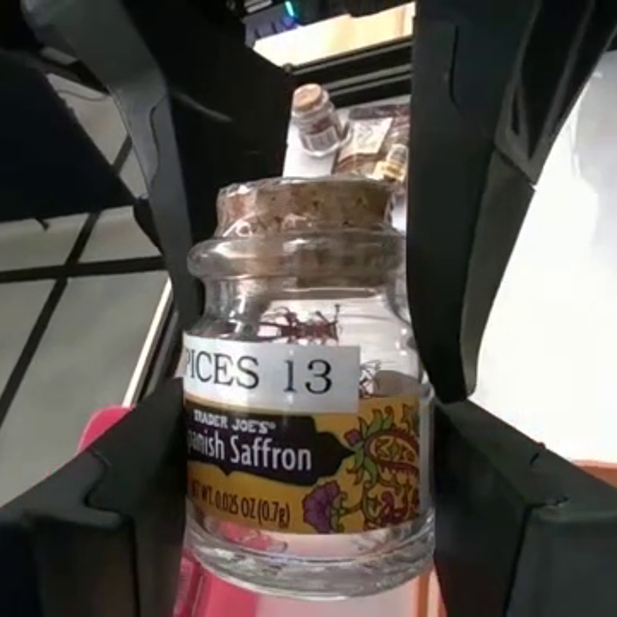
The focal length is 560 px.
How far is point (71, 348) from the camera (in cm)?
189.8
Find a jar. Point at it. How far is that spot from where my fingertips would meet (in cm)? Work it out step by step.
Where the fingertips would meet: pixel (296, 410), depth ≈ 11.0 cm
Jar: pixel (316, 119), depth ≈ 50.4 cm
Ahead = object depth - fingertip depth = 50.4 - 11.0 = 39.4 cm
Right of the fingertips ≈ 5.4 cm
Down from the fingertips ≈ -19.5 cm
Distance = sqrt(ahead^2 + right^2 + down^2) = sqrt(39.4^2 + 5.4^2 + (-19.5)^2) = 44.3 cm
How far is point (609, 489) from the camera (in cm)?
6.5
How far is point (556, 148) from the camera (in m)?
0.417
